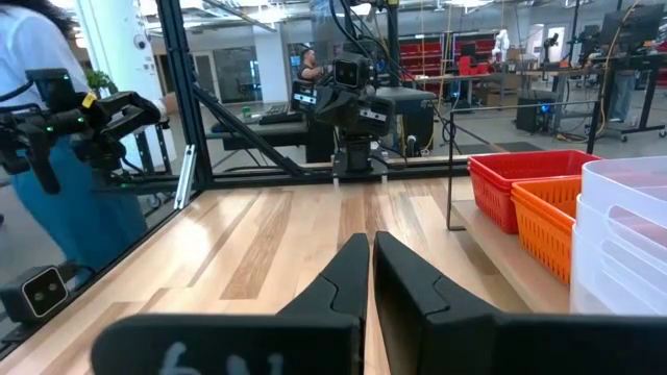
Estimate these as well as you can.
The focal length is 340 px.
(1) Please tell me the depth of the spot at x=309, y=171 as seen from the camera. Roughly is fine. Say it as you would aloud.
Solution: eighty-four centimetres
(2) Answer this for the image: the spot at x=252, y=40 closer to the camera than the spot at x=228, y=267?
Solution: no
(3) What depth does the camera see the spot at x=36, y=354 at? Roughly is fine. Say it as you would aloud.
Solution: thirty-two centimetres
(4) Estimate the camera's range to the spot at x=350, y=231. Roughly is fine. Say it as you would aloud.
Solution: fifty-five centimetres
